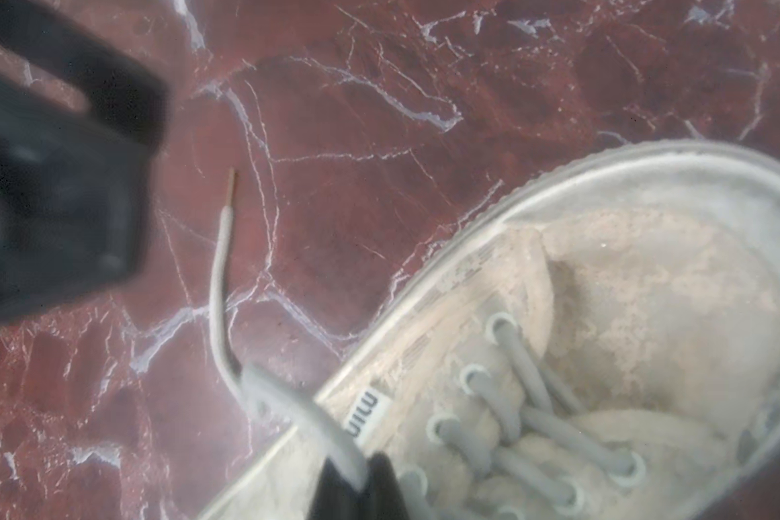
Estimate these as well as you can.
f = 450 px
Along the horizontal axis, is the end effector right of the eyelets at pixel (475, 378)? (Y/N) N
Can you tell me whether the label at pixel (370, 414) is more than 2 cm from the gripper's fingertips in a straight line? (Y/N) Y
